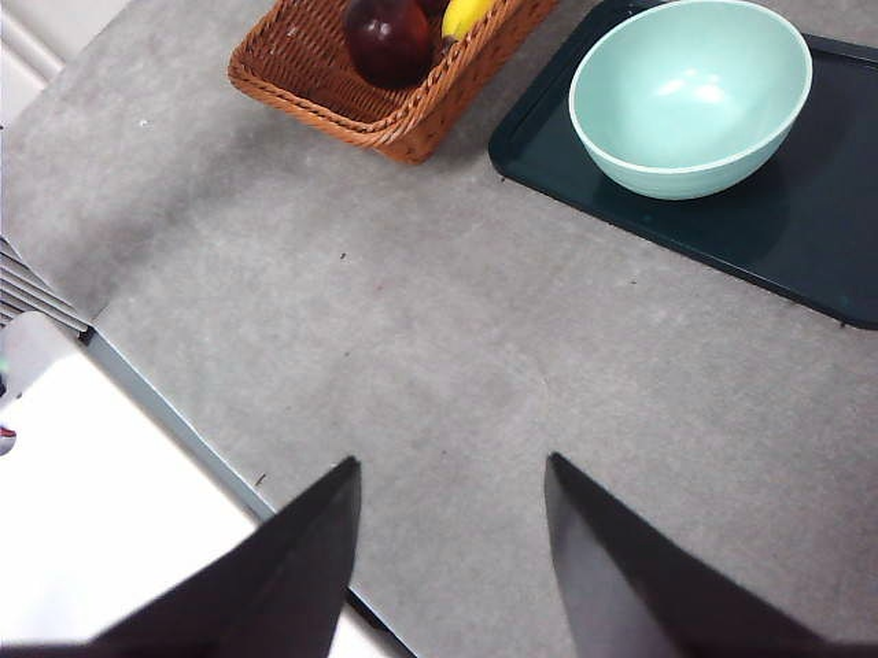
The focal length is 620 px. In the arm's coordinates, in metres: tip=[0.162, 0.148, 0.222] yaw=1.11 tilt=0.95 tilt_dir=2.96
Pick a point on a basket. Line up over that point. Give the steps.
Basket: at (331, 95)
Going straight down, the gripper lands at: (608, 599)
Error right in the picture ≈ -0.169 m
Error up in the picture ≈ 0.378 m
Picture right, in the arm's axes = (cos(yaw), sin(yaw)) = (cos(1.11), sin(1.11)) = (0.445, 0.896)
Picture up, in the arm's axes = (-sin(yaw), cos(yaw)) = (-0.896, 0.445)
Move = error right · picture right + error up · picture up = -0.169 · (0.445, 0.896) + 0.378 · (-0.896, 0.445) = (-0.414, 0.017) m
New position = tip + move = (0.162, 0.148) + (-0.414, 0.017) = (-0.252, 0.165) m
Length of the move = √((-0.414)² + 0.017²) = 0.414 m
Lined up to begin with (within 0.02 m)? 0.414 ≥ 0.02, so no
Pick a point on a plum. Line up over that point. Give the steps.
Plum: at (388, 40)
Going straight down, the gripper lands at: (608, 599)
Error right in the picture ≈ -0.097 m
Error up in the picture ≈ 0.357 m
Picture right, in the arm's axes = (cos(yaw), sin(yaw)) = (cos(1.11), sin(1.11)) = (0.445, 0.896)
Picture up, in the arm's axes = (-sin(yaw), cos(yaw)) = (-0.896, 0.445)
Move = error right · picture right + error up · picture up = -0.097 · (0.445, 0.896) + 0.357 · (-0.896, 0.445) = (-0.363, 0.072) m
New position = tip + move = (0.162, 0.148) + (-0.363, 0.072) = (-0.201, 0.220) m
Length of the move = √((-0.363)² + 0.072²) = 0.370 m
Lined up to begin with (within 0.02 m)? 0.370 ≥ 0.02, so no
